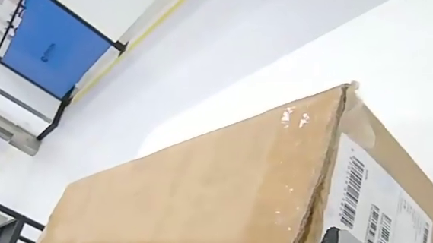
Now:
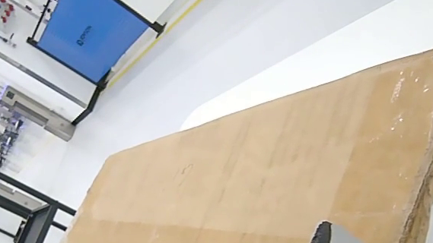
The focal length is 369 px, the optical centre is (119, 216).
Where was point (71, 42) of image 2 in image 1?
[36, 58]
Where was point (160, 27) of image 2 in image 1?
[122, 46]
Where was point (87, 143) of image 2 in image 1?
[52, 157]
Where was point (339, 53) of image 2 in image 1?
[274, 82]
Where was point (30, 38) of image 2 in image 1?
out of view
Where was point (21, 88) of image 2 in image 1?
out of view
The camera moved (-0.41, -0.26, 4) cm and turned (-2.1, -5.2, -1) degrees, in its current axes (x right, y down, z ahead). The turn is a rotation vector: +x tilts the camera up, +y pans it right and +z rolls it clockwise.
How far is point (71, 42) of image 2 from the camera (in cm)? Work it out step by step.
Same point in image 1: (36, 58)
Lens distortion: too large to triangulate
Estimated depth ≈ 442.0 cm
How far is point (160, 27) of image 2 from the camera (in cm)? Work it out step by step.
Same point in image 1: (122, 46)
Lens distortion: too large to triangulate
Estimated depth ≈ 369.0 cm
